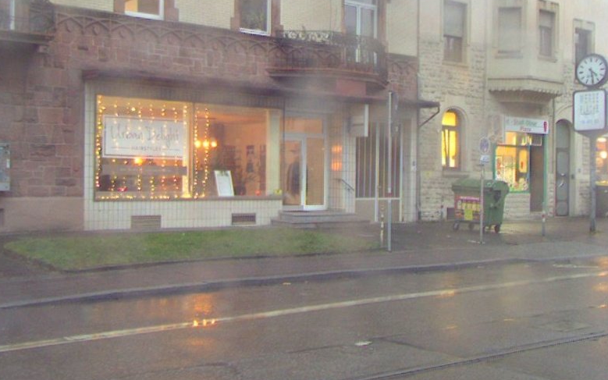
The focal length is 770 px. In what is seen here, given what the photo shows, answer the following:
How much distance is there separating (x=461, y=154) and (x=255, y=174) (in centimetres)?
701

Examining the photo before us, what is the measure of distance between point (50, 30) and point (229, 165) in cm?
870

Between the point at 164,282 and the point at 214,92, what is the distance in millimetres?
9973

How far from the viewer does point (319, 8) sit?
73.4ft

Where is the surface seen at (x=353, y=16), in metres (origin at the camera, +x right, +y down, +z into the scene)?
(1.45, -5.08, 23.62)

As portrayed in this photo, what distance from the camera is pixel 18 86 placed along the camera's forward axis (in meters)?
16.6

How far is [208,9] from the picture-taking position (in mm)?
19850

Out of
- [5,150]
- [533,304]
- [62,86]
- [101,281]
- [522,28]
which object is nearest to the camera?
[533,304]

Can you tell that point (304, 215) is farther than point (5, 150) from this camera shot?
Yes

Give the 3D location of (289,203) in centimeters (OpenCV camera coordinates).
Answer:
(-46, 37, 2261)

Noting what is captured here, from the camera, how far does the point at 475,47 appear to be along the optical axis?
27.0 metres

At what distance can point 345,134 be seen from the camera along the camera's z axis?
23.1 metres

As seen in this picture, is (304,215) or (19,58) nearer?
(19,58)

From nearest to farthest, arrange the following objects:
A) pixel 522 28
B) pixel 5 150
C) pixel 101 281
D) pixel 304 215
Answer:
1. pixel 101 281
2. pixel 5 150
3. pixel 304 215
4. pixel 522 28

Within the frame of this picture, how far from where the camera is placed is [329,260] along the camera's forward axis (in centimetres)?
1372

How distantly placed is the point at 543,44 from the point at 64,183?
1831cm

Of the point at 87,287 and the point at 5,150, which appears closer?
the point at 87,287

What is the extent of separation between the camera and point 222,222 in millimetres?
17545

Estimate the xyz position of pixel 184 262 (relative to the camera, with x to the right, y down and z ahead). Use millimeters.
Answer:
(-1936, 1129, 12290)

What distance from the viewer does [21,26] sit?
15725mm

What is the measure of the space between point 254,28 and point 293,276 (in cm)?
1033

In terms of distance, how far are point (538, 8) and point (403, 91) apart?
21.9ft

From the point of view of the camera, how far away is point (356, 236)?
1621 centimetres
